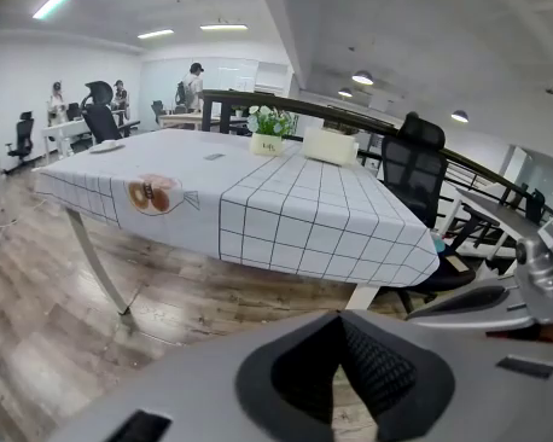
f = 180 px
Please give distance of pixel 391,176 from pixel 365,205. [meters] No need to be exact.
Just about 0.72 m.
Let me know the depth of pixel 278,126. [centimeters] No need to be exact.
61 cm or so.
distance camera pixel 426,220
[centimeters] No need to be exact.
Estimated at 88 cm.
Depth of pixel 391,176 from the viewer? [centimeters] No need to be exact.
That's 89 cm.
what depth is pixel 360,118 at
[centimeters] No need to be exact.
Looks like 98 cm.
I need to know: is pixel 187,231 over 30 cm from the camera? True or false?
true
